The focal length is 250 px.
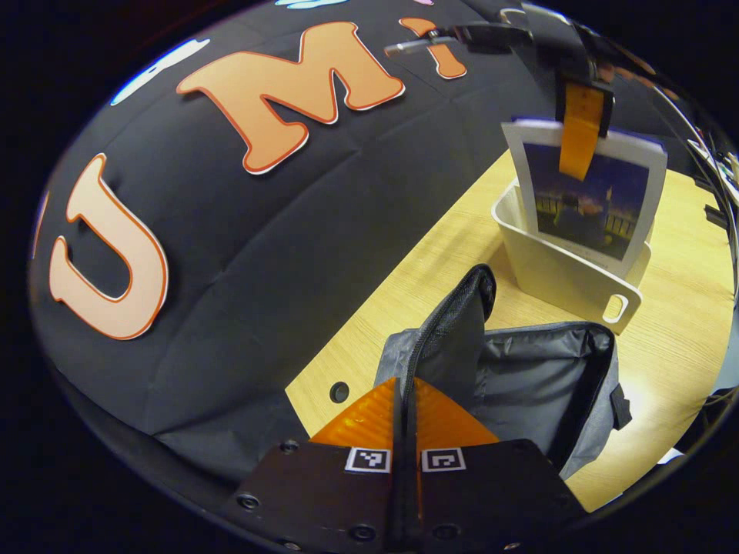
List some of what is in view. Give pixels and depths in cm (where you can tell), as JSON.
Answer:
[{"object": "white shelf", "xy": [562, 277], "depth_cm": 25.3}, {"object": "table", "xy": [677, 330]}]

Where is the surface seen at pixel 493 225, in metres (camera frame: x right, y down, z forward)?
(0.297, -0.146, 0.528)

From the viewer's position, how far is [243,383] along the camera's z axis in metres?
0.487

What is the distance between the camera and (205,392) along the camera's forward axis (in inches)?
16.57

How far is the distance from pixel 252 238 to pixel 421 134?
42.5 cm

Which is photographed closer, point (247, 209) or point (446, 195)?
point (247, 209)

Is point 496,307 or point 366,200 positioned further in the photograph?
point 366,200

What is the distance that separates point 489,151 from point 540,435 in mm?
833

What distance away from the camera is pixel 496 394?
0.928ft

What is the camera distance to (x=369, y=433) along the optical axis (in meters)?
0.080

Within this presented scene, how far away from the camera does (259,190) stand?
0.335 m

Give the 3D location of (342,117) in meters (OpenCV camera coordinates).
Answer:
(-0.056, -0.314, 0.342)

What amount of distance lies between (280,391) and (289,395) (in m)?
0.029

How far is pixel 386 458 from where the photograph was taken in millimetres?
58

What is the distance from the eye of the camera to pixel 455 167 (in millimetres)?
569

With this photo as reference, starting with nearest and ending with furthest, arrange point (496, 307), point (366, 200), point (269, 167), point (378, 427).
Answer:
point (378, 427)
point (269, 167)
point (496, 307)
point (366, 200)

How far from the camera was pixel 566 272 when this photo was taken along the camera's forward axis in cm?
23.8

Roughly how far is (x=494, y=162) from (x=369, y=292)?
63.8cm
